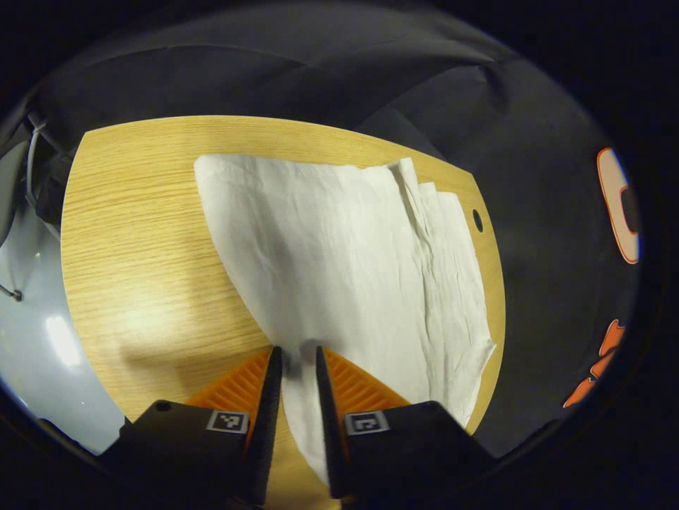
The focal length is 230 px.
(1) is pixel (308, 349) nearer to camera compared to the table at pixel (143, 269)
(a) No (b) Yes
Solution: (a)
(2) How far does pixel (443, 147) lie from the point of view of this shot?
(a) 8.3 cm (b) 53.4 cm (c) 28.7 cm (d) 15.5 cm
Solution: (b)
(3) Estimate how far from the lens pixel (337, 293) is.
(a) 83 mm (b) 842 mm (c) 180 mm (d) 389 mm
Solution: (c)
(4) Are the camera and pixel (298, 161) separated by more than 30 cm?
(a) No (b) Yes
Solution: (a)
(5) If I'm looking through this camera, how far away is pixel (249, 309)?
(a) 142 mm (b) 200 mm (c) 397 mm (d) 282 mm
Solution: (a)
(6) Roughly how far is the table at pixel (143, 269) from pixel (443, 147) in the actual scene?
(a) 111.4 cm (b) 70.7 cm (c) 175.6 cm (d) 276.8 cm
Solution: (b)
